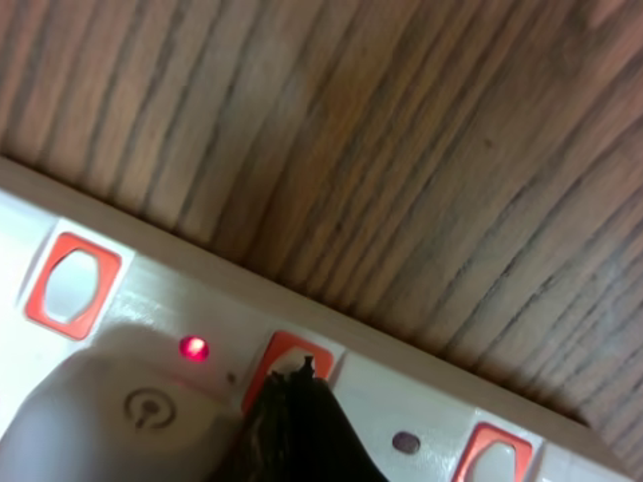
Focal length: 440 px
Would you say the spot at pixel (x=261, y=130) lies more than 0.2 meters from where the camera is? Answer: No.
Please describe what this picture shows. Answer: The picture shows a close view of a white power strip with red-orange switches, a glowing red light and a white plug, lying on a surface with a wood-grain pattern, with a dark object at the bottom edge.
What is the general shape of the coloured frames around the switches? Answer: The frames are roughly rectangular.
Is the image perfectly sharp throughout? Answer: No, the image is somewhat blurry in places.
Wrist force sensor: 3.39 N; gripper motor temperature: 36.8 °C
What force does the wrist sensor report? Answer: The wrist sensor reports a force of 3.39 N.
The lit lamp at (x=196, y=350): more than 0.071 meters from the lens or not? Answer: Yes.
